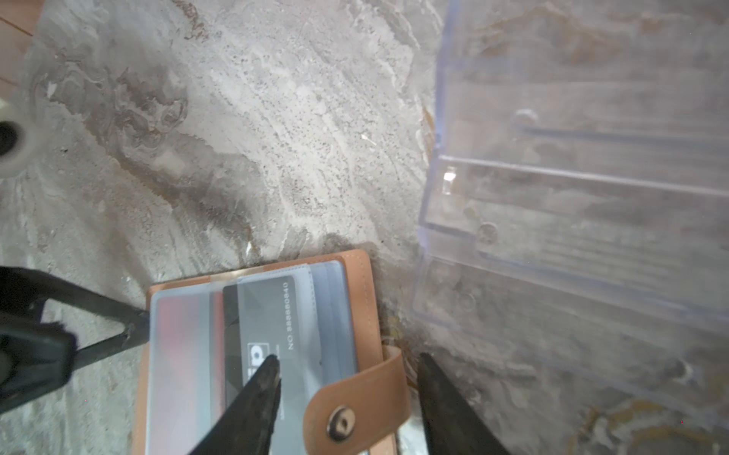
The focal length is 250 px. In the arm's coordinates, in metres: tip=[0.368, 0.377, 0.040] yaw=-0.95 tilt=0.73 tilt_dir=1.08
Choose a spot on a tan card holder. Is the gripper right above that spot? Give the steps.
Tan card holder: pixel (361, 300)
Going straight down, the gripper lands at: (351, 369)
Offset right in the image ≈ -0.003 m
Offset up in the image ≈ 0.021 m
Image right, in the arm's axes = (cos(yaw), sin(yaw)) = (cos(-0.95), sin(-0.95)) = (0.582, -0.813)
Image up, in the arm's axes = (-sin(yaw), cos(yaw)) = (0.813, 0.582)
Move = offset right · image right + offset up · image up = -0.003 · (0.582, -0.813) + 0.021 · (0.813, 0.582) = (0.015, 0.015) m
Target = tip + move = (0.368, 0.377) + (0.015, 0.015) = (0.383, 0.392) m
Distance to move = √(0.015² + 0.015²) = 0.021 m
Lined up (within 0.02 m)? 0.021 ≥ 0.02, so no
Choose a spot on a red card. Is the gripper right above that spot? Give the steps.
Red card: pixel (181, 346)
Going straight down, the gripper lands at: (351, 369)
Offset right in the image ≈ -0.113 m
Offset up in the image ≈ -0.008 m (measured parallel to the ground, though from here the point appears above the landing spot)
Image right, in the arm's axes = (cos(yaw), sin(yaw)) = (cos(-0.95), sin(-0.95)) = (0.582, -0.813)
Image up, in the arm's axes = (-sin(yaw), cos(yaw)) = (0.813, 0.582)
Move = offset right · image right + offset up · image up = -0.113 · (0.582, -0.813) + (-0.008) · (0.813, 0.582) = (-0.072, 0.087) m
Target = tip + move = (0.368, 0.377) + (-0.072, 0.087) = (0.296, 0.464) m
Distance to move = √((-0.072)² + 0.087²) = 0.113 m
Lined up (within 0.02 m)? 0.113 ≥ 0.02, so no
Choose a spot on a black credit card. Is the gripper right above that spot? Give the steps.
Black credit card: pixel (260, 314)
Going straight down, the gripper lands at: (351, 369)
Offset right in the image ≈ -0.055 m
Offset up in the image ≈ 0.013 m
Image right, in the arm's axes = (cos(yaw), sin(yaw)) = (cos(-0.95), sin(-0.95)) = (0.582, -0.813)
Image up, in the arm's axes = (-sin(yaw), cos(yaw)) = (0.813, 0.582)
Move = offset right · image right + offset up · image up = -0.055 · (0.582, -0.813) + 0.013 · (0.813, 0.582) = (-0.021, 0.052) m
Target = tip + move = (0.368, 0.377) + (-0.021, 0.052) = (0.347, 0.429) m
Distance to move = √((-0.021)² + 0.052²) = 0.056 m
Lined up (within 0.02 m)? 0.056 ≥ 0.02, so no
